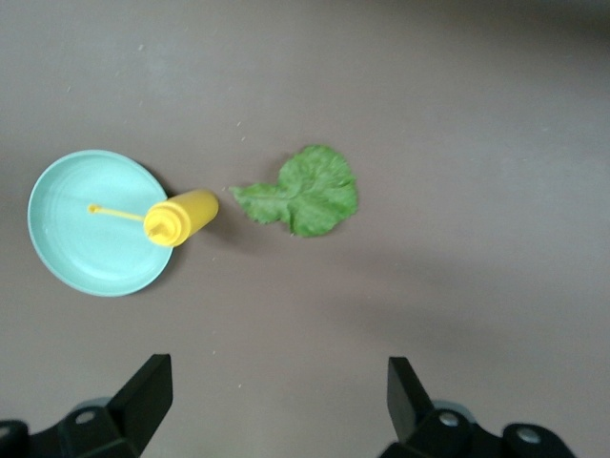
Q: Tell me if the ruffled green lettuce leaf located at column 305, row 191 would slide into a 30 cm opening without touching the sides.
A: Yes
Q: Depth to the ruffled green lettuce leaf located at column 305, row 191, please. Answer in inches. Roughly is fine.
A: 20 in
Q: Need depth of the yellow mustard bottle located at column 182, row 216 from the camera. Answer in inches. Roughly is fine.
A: 15 in
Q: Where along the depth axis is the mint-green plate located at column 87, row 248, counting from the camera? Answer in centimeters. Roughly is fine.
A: 52 cm
